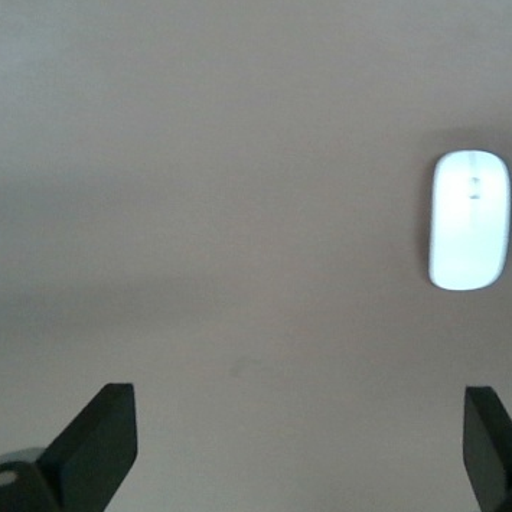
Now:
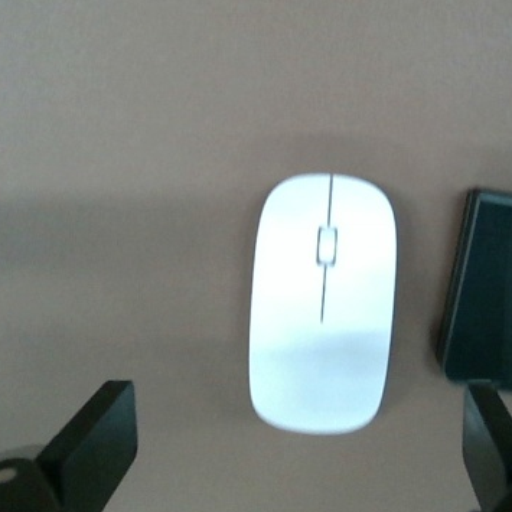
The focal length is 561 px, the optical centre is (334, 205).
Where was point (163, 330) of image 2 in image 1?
[377, 243]
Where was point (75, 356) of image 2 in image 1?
[329, 263]
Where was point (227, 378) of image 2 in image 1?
[413, 266]
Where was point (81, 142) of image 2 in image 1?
[330, 143]
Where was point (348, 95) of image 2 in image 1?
[474, 106]
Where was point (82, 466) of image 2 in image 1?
on the gripper
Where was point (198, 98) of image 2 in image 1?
[393, 114]
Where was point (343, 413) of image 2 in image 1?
[484, 274]
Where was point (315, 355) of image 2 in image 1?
[469, 245]
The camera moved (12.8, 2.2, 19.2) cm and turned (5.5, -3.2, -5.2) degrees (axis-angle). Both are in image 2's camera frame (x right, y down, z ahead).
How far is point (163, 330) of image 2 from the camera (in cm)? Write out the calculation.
Same point in image 1: (377, 243)
Lens distortion: small
Corrected for the turn = (377, 243) rotated by (-5.5, 3.2, 5.2) degrees = (403, 303)
Shift in x = 403 - 163 = 240 px
Pixels from centre = 403 - 334 = 69 px
Depth = (focal length * move right - pixels from centre * move ahead) / shift = (561 * 12.8 - 69 * 19.2) / 240 = (7180.8 - 1324.8) / 240 = 5856 / 240 = 24.4 cm
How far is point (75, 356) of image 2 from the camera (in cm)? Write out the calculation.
Same point in image 1: (329, 263)
Lens distortion: small
Corrected for the turn = (329, 263) rotated by (-5.5, 3.2, 5.2) degrees = (353, 319)
Shift in x = 353 - 75 = 278 px
Pixels from centre = 353 - 334 = 19 px
Depth = (focal length * move right - pixels from centre * move ahead) / shift = (561 * 12.8 - 19 * 19.2) / 278 = (7180.8 - 364.8) / 278 = 6816 / 278 = 24.5 cm
